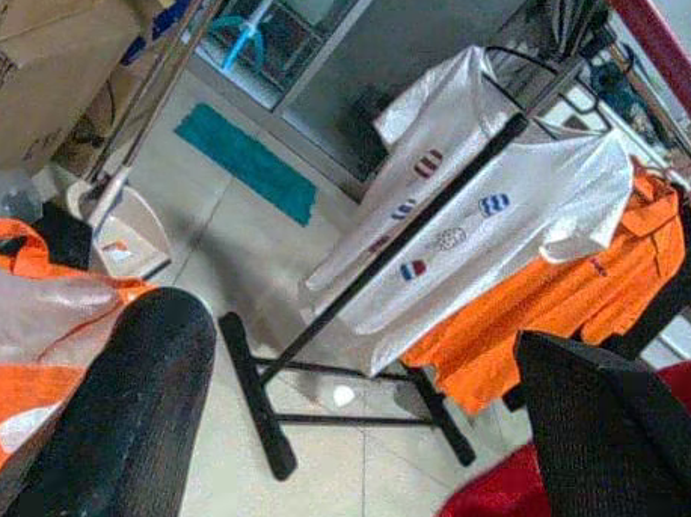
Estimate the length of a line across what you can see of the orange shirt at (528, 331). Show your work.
Actual size: about 62.9 cm
Endpoints: (446, 393), (679, 218)
Size in pixels = sqrt((679 - 446)^2 + (393 - 218)^2) = 291 px
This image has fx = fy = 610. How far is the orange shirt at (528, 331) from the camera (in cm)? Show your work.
Distance = focal length * actual size / size in pixels = 610 * 62.9 / 291 = 131.9 cm
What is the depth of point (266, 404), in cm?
118.7
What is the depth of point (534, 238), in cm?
106.9
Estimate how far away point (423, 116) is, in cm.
104.7
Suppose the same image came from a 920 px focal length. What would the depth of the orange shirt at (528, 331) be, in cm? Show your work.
Distance = focal length * actual size / size in pixels = 920 * 62.9 / 291 = 198.9 cm
